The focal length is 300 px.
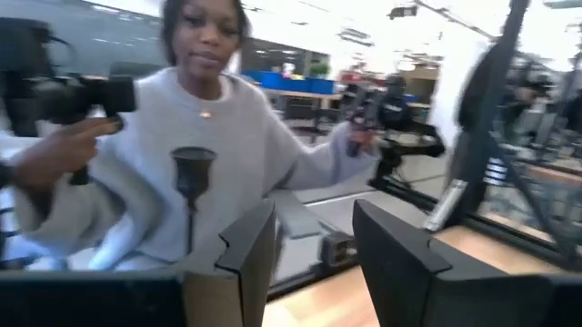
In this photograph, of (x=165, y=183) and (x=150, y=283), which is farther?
(x=165, y=183)

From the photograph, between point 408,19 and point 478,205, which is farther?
point 408,19

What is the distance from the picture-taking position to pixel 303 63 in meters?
3.802

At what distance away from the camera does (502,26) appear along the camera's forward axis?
24.86 inches

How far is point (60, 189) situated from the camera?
1.305 ft

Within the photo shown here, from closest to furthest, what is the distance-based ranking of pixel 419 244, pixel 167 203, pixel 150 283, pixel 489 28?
pixel 150 283
pixel 419 244
pixel 167 203
pixel 489 28

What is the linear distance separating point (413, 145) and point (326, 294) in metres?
0.690

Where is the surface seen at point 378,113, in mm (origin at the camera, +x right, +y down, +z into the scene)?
(235, -131, 776)

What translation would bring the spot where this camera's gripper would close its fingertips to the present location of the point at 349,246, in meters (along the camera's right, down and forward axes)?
(0.089, 0.119, 0.377)

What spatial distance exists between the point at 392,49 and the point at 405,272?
14.902ft

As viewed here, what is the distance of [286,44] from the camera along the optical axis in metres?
3.642

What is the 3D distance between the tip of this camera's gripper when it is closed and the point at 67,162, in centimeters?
39.9

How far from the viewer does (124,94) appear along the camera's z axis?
387 millimetres

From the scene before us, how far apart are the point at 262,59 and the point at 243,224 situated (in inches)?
146.54

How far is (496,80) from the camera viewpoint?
0.650 meters

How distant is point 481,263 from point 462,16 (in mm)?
4628

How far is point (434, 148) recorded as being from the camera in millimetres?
1007

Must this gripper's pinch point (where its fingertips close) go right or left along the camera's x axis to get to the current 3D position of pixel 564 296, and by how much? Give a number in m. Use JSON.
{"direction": "right", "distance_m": 0.022}

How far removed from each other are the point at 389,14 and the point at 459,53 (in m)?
1.031

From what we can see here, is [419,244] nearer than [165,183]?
Yes

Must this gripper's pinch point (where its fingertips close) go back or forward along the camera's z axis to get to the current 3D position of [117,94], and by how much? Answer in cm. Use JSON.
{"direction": "forward", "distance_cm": 27.6}

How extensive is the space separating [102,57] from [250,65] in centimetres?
152.3

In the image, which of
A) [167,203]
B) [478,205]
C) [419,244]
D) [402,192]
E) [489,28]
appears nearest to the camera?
[419,244]

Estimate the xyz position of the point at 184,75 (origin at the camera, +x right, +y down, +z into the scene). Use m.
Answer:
(-0.199, -0.165, 0.558)

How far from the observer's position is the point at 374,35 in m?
4.000

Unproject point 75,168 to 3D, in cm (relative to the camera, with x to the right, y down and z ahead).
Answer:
(-28.1, 0.7, 38.6)

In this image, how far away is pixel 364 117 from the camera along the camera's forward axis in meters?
0.768
